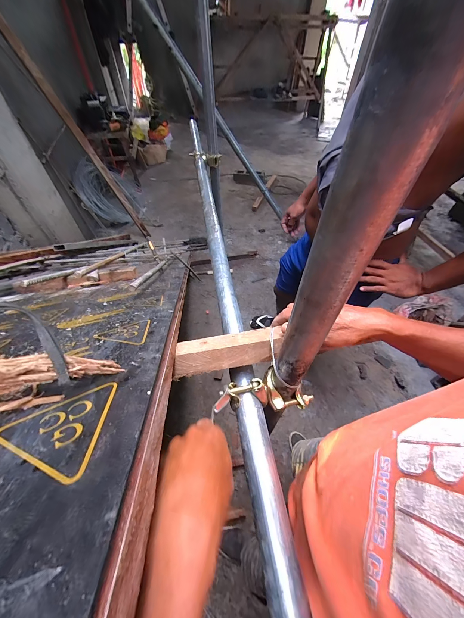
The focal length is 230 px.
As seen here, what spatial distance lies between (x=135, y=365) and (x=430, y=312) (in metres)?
2.104

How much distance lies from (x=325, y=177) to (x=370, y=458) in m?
0.584

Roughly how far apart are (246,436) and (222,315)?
240 millimetres

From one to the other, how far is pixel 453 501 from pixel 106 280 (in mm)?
881

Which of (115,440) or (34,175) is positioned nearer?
(115,440)

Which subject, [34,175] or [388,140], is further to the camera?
[34,175]

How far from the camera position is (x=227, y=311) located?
19.95 inches

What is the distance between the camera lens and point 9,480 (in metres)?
0.127

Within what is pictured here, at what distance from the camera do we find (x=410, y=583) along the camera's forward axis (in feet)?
0.553

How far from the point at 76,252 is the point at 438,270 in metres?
1.397

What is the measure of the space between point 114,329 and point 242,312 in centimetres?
139.5

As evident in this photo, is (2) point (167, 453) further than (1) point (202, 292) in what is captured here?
No

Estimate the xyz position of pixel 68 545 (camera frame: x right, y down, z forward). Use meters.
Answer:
(-0.068, 0.098, 0.097)

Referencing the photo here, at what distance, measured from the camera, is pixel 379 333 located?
1.093 ft

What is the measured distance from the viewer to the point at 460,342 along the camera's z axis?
12.52 inches

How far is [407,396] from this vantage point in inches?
53.53

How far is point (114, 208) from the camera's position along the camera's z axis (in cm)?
219.0

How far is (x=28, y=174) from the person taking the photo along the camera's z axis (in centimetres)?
124.4

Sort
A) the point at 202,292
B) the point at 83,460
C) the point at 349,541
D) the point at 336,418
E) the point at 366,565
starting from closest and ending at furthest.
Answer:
the point at 83,460, the point at 366,565, the point at 349,541, the point at 336,418, the point at 202,292

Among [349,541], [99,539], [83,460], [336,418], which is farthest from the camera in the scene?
[336,418]

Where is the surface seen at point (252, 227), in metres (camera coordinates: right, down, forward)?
(0.211, -0.831, 2.379)

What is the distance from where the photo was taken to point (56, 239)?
4.604 feet

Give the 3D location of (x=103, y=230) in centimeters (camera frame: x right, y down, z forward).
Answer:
(-118.0, -71.8, 214.1)
